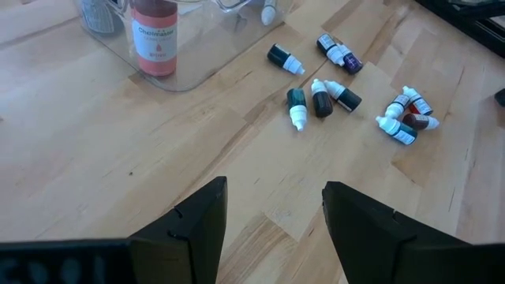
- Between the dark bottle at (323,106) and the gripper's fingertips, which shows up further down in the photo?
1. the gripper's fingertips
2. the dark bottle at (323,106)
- 1
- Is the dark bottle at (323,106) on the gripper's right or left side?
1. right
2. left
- 1
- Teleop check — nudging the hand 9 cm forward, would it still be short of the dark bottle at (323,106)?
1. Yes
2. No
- 1
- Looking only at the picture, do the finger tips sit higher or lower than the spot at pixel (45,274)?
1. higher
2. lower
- 1
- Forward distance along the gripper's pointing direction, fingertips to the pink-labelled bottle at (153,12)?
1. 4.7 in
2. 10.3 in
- 1
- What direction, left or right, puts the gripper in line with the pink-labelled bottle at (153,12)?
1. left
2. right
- 1
